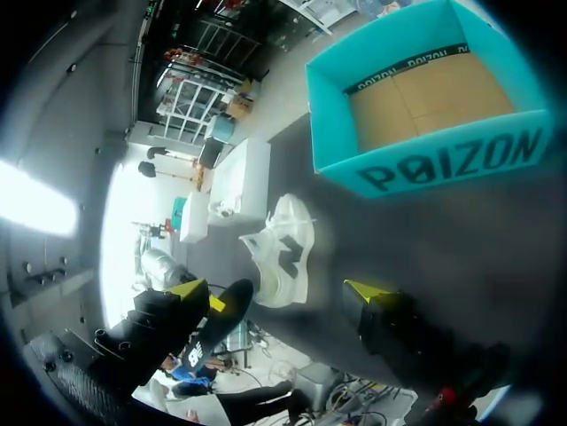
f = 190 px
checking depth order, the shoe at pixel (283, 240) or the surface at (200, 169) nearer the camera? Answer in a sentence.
The nearer to the camera, of the shoe at pixel (283, 240) and the surface at (200, 169), is the shoe at pixel (283, 240).

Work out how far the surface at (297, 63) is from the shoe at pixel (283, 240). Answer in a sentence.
The Euclidean distance from the surface at (297, 63) to the shoe at pixel (283, 240) measures 9.1 ft.

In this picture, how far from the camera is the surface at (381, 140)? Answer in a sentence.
From the viewpoint of this photo, the surface at (381, 140) is 1.0 ft away.

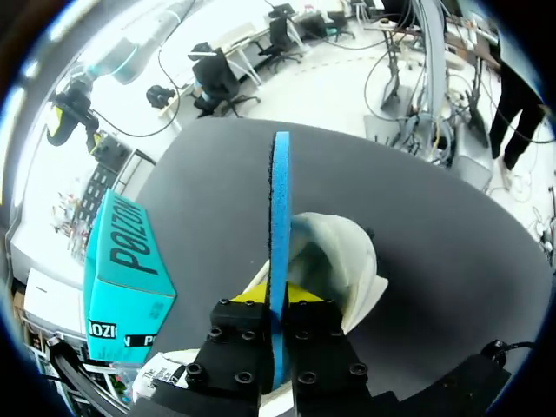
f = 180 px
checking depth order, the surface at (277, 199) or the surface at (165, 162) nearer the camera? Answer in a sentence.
The nearer to the camera, of the surface at (277, 199) and the surface at (165, 162), is the surface at (277, 199).

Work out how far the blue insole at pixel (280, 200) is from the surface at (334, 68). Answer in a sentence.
The Euclidean distance from the blue insole at pixel (280, 200) to the surface at (334, 68) measures 8.5 ft.

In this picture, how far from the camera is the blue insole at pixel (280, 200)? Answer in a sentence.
From the viewpoint of this photo, the blue insole at pixel (280, 200) is 0.3 ft away.

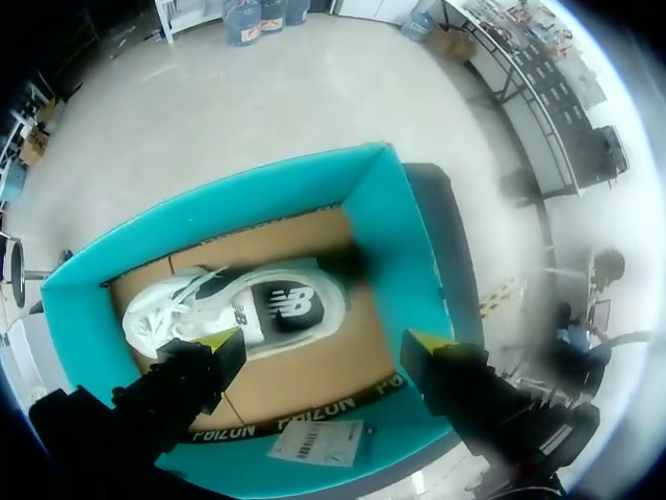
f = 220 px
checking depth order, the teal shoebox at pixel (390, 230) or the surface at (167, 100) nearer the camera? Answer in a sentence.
The nearer to the camera, of the teal shoebox at pixel (390, 230) and the surface at (167, 100), is the teal shoebox at pixel (390, 230).

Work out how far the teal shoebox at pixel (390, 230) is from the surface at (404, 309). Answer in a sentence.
The Euclidean distance from the teal shoebox at pixel (390, 230) to the surface at (404, 309) measures 0.3 ft.

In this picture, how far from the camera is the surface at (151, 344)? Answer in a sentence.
From the viewpoint of this photo, the surface at (151, 344) is 0.5 ft away.

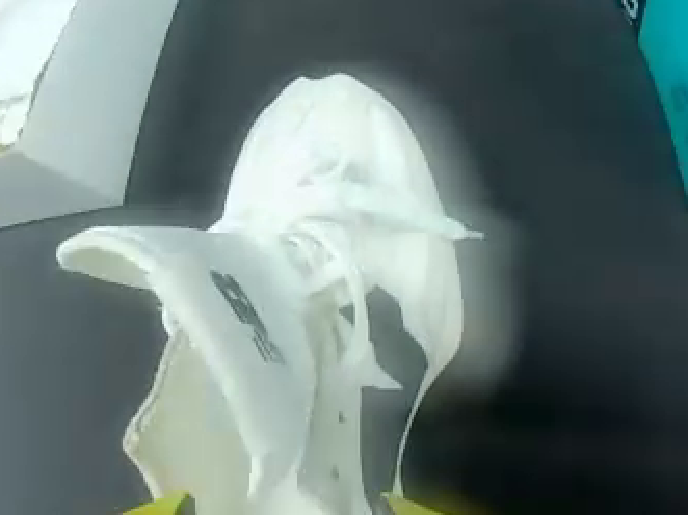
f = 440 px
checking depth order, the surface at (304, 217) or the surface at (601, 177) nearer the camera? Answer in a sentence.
The nearer to the camera, of the surface at (304, 217) and the surface at (601, 177), is the surface at (304, 217).

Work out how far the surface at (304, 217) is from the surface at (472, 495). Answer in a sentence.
The Euclidean distance from the surface at (304, 217) to the surface at (472, 495) measures 0.5 ft.

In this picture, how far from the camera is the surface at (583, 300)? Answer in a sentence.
From the viewpoint of this photo, the surface at (583, 300) is 0.6 ft away.

